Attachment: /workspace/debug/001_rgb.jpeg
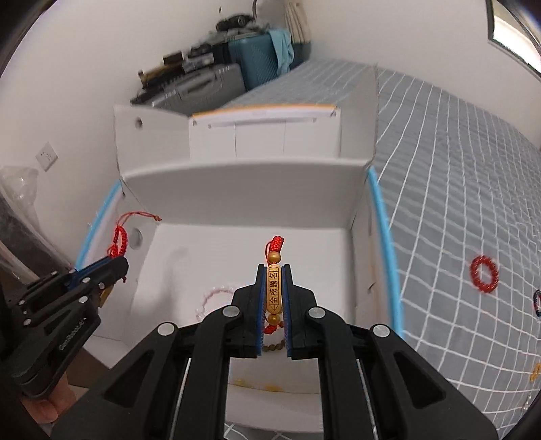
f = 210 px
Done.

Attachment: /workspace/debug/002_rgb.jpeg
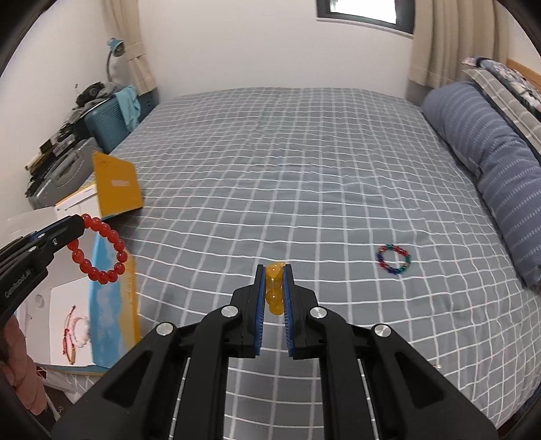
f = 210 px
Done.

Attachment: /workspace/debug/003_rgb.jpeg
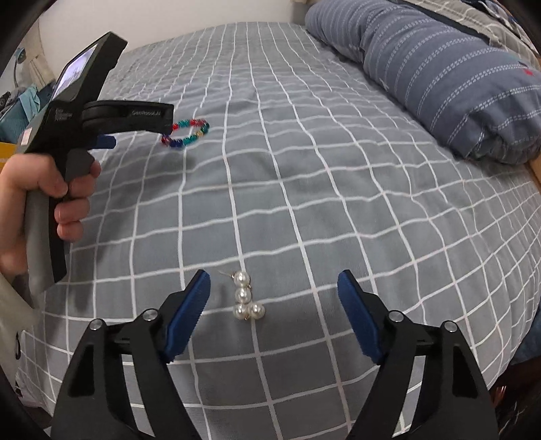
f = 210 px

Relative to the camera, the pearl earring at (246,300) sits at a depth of 14 cm.
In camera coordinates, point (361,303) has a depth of 8 cm.
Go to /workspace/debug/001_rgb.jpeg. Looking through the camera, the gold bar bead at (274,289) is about 11 cm away.
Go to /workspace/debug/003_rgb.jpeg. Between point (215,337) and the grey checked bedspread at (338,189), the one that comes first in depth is point (215,337).
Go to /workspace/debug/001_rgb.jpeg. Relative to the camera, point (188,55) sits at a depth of 64 cm.
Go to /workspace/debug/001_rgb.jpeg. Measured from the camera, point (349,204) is 25 cm away.
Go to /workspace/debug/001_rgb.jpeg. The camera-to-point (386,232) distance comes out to 15 cm.
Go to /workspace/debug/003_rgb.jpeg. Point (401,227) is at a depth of 17 cm.
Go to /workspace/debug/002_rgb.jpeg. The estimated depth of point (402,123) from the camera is 68 cm.
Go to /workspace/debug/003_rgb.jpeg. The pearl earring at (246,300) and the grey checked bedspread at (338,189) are 13 cm apart.
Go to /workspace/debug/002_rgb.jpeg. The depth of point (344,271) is 31 cm.
